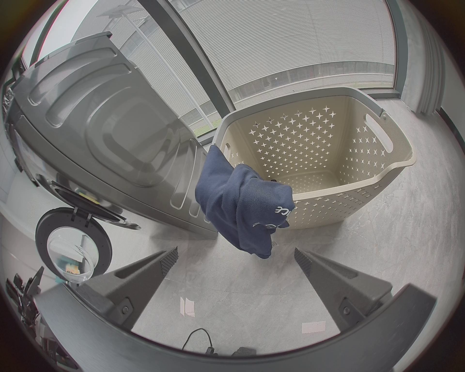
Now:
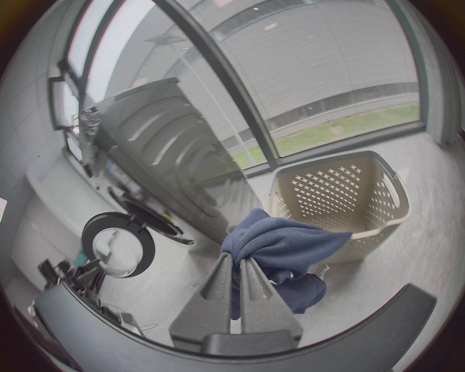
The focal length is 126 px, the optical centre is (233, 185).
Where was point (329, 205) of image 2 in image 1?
[297, 161]
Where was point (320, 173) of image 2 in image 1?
[284, 117]
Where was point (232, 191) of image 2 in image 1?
[175, 154]
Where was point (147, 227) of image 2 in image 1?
[94, 218]
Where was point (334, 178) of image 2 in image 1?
[302, 124]
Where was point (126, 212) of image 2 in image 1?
[68, 205]
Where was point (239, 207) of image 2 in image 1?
[188, 173]
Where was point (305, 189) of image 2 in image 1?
[266, 140]
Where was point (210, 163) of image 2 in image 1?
[139, 118]
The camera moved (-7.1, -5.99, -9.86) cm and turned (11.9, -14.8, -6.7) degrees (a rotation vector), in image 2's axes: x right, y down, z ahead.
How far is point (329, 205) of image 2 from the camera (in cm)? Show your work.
Same point in image 1: (297, 161)
Lens distortion: too large to triangulate
Estimated depth ≈ 47.2 cm
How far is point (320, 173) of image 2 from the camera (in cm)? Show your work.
Same point in image 1: (284, 117)
Lens distortion: too large to triangulate
Estimated depth ≈ 38.6 cm
